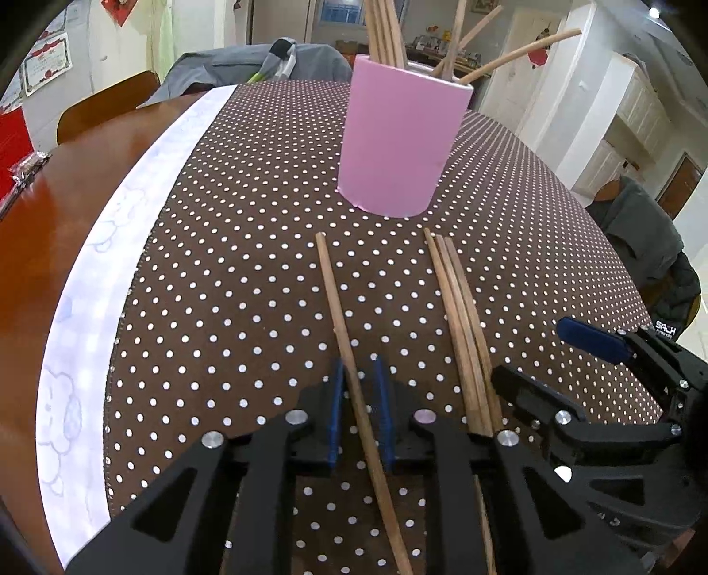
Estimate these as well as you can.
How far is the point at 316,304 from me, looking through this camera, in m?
It's about 0.140 meters away.
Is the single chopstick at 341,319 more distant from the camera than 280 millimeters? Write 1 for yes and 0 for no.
0
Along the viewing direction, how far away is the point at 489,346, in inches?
I'd estimate 5.6 inches.
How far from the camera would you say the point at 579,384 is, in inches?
That's 5.3 inches.
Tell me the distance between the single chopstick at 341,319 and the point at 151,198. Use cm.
roughly 19.0 centimeters
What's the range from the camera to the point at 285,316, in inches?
Depth: 5.3 inches.
